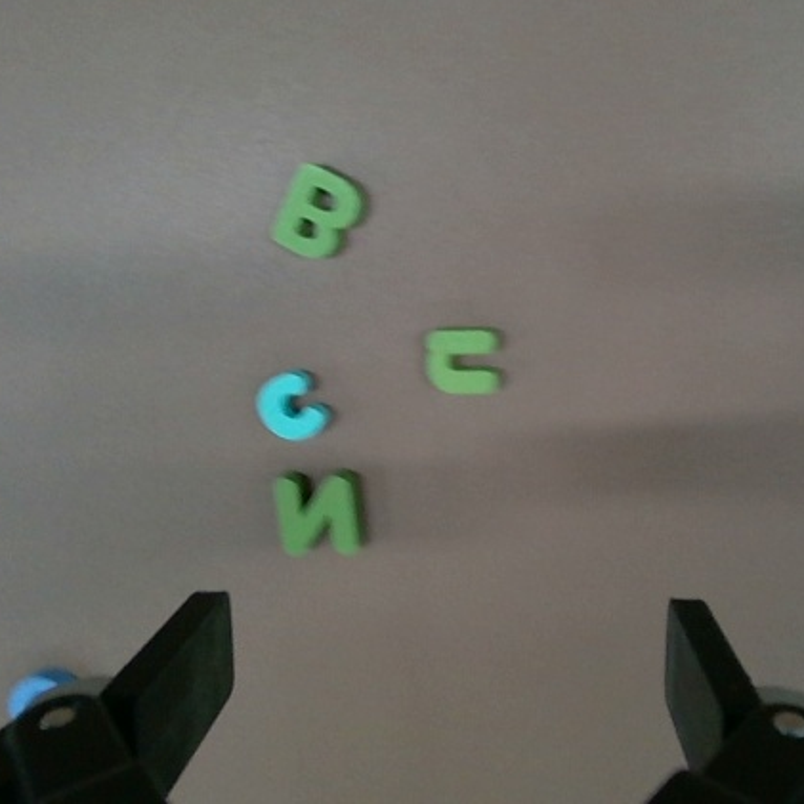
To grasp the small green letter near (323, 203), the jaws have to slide left.
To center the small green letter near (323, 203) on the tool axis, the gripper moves 2.1 inches to the left and 4.2 inches up.
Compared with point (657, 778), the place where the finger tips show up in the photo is higher.
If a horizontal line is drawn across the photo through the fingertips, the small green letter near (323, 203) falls above it.
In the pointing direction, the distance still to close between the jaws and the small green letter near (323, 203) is 4.5 inches.
